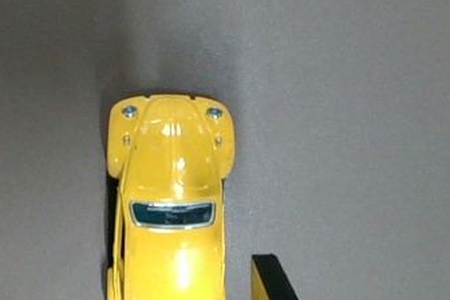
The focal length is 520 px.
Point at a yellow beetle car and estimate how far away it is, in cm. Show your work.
Position in the image: (172, 143)
Opposite edges: (115, 227), (224, 228)
Span in pixels = sqrt((224 - 115)^2 + (228 - 227)^2) = 109 px
Physical span: about 3.8 cm
Distance from the camera = focal length * physical span / span in pixels = 520 * 3.8 / 109 = 18.1 cm
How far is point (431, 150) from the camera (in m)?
0.210
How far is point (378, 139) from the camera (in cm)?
20.8
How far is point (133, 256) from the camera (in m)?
0.176
